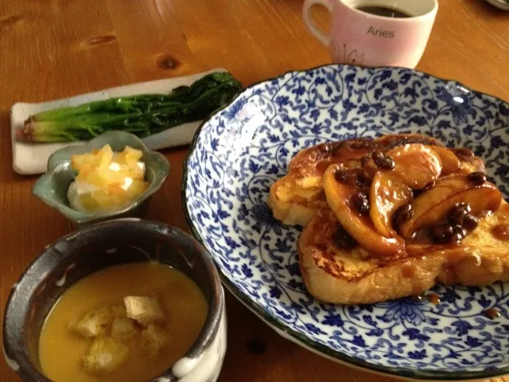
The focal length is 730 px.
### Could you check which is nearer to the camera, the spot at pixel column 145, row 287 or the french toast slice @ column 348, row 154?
The spot at pixel column 145, row 287, it seems.

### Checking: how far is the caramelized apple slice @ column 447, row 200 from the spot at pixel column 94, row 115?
I'd say 10.4 in.

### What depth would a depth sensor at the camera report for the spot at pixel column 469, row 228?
About 18.1 in.

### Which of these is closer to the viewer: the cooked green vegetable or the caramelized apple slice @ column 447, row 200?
It looks like the caramelized apple slice is nearer.

